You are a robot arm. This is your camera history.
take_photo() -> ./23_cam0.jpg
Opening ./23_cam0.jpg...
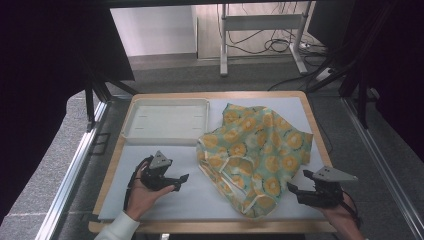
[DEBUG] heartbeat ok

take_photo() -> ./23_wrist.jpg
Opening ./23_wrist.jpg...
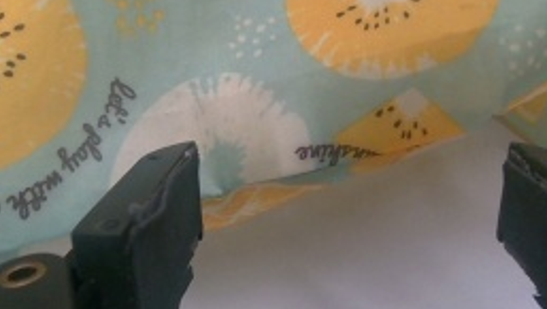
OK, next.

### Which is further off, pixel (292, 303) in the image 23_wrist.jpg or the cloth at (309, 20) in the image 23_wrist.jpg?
Pixel (292, 303) in the image 23_wrist.jpg.

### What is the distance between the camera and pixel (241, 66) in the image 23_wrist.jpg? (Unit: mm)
109 millimeters.

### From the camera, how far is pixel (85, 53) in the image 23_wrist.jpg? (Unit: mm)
110 millimeters.

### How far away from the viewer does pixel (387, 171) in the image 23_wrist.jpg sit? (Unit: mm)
192 millimeters.

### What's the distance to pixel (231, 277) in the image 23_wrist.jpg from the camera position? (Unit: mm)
173 millimeters.

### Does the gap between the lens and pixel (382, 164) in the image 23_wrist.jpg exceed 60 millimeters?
Yes.

